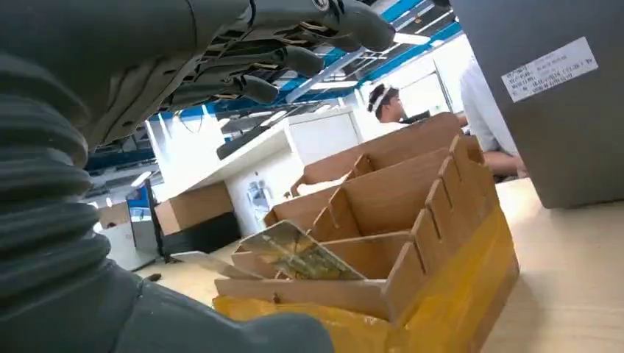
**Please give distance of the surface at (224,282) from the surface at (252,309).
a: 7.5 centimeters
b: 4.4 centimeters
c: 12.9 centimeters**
b

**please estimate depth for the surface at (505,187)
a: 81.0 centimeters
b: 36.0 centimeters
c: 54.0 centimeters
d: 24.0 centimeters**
c

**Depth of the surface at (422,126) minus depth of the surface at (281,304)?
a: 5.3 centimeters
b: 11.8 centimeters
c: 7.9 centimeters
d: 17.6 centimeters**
a

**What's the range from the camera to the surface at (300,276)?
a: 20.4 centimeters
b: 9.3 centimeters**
a

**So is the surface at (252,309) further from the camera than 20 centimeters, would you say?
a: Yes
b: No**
a

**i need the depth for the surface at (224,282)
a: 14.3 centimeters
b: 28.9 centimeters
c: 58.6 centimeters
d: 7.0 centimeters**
b

